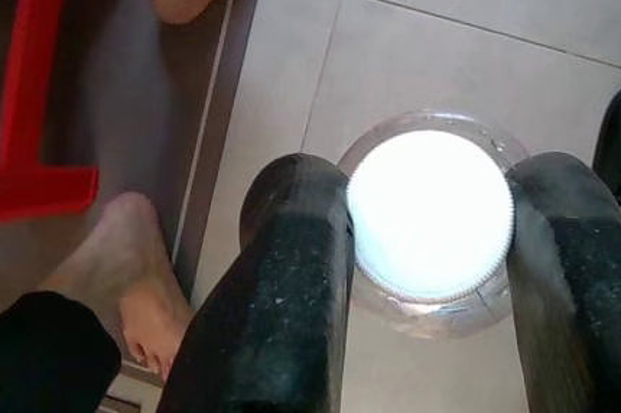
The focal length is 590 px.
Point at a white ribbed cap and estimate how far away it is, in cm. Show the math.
Location: (431, 201)
Edges: (430, 132), (430, 301)
Size in pixels = 301 - 132 = 169 px
True size ≈ 2.7 cm
Depth = focal length · true size / size in pixels = 590 · 2.7 / 169 = 9.4 cm
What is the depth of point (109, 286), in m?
0.56
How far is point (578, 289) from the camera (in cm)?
6.4
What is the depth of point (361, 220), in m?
0.09
